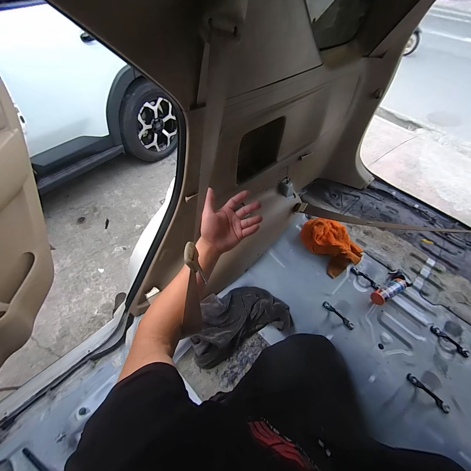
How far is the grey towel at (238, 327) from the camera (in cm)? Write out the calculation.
Edge pixels: (193, 350), (287, 304)
True size: about 39.2 cm
Size in the image = sqrt((287 - 193)^2 + (350 - 304)^2) = 105 px
Focal length: about 220 px
Distance = focal length * true size / size in the image = 220 * 39.2 / 105 = 82.1 cm
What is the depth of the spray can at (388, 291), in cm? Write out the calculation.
Edge pixels: (372, 302), (405, 281)
True size: about 15.2 cm
Size in the image = sqrt((405 - 372)^2 + (302 - 281)^2) = 39 px
Distance = focal length * true size / size in the image = 220 * 15.2 / 39 = 85.7 cm
